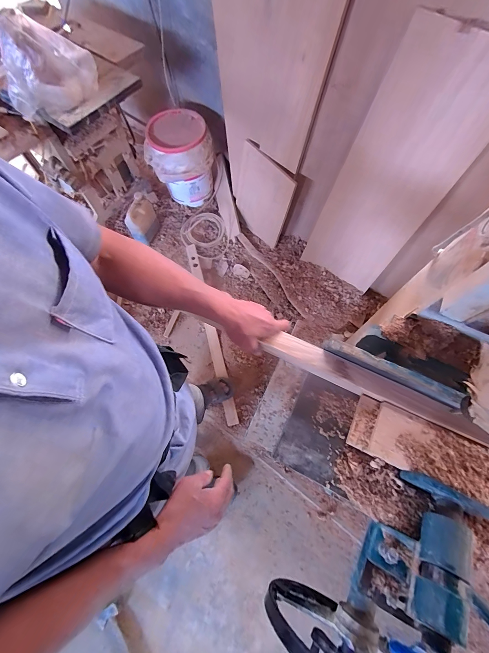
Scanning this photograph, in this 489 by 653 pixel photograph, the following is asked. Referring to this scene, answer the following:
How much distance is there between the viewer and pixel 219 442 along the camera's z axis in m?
1.312

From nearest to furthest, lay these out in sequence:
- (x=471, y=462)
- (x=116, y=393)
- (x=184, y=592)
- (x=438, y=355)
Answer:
1. (x=116, y=393)
2. (x=471, y=462)
3. (x=438, y=355)
4. (x=184, y=592)

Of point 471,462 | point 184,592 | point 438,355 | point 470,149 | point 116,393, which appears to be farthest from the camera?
point 184,592

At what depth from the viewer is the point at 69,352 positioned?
25.2cm

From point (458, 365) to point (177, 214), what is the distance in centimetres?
155.5

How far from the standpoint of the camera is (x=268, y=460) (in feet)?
4.189

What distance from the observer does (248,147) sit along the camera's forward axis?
1.381m

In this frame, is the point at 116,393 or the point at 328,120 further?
the point at 328,120

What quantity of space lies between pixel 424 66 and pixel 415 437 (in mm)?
1100

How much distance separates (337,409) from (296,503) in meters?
0.905

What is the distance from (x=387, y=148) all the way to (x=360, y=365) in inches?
39.18

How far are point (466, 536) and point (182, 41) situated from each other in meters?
1.974

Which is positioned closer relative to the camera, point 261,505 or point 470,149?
point 470,149

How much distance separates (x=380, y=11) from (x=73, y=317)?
48.46 inches

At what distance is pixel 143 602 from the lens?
1090 millimetres

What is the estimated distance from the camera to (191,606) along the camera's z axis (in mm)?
1091

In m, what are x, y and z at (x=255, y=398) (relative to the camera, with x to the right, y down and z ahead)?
(0.054, 0.345, 1.362)

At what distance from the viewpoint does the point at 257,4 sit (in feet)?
3.451

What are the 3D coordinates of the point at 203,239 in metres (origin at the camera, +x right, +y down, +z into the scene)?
(-0.236, -0.507, 1.648)

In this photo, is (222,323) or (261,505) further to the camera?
(261,505)

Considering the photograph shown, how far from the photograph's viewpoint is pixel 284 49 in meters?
1.071

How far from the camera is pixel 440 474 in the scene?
1.528 ft

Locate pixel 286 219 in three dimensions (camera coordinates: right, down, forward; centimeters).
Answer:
(22.1, -56.7, 150.1)
